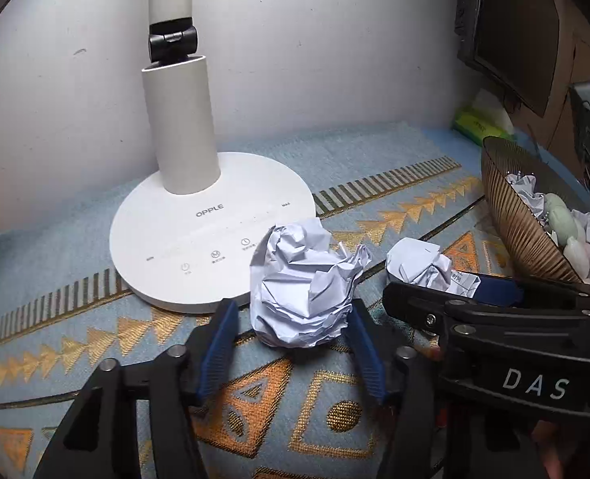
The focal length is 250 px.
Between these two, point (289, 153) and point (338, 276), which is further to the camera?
point (289, 153)

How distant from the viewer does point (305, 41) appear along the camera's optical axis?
0.193 metres

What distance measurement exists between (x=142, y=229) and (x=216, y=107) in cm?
13.6

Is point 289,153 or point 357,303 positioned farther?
point 289,153

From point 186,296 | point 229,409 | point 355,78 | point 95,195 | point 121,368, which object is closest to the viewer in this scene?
point 121,368

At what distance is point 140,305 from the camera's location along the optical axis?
126 mm

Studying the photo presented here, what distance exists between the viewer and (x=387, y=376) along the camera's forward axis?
67 millimetres

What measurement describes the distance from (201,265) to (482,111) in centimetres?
60.1

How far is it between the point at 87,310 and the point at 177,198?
0.107 metres

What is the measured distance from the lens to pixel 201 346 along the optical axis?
8.0 cm

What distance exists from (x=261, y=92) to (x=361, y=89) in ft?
0.456

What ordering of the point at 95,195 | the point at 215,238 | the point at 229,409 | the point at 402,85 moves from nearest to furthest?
the point at 229,409 → the point at 215,238 → the point at 95,195 → the point at 402,85

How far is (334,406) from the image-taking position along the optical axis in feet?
0.329

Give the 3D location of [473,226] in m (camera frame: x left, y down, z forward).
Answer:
(-0.180, -0.014, 0.200)

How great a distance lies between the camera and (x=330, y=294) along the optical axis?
0.097 m

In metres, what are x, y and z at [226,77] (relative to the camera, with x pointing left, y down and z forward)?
(0.063, -0.151, 0.187)

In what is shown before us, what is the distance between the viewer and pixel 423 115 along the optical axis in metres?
0.356

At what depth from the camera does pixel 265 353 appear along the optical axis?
11.7cm

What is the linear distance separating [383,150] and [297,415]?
288 millimetres

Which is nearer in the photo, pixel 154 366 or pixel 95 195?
pixel 154 366

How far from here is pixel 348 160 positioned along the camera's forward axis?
25.1 cm

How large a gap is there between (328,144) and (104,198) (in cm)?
25.0

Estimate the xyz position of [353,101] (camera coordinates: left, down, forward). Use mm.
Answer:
(-75, -177, 274)
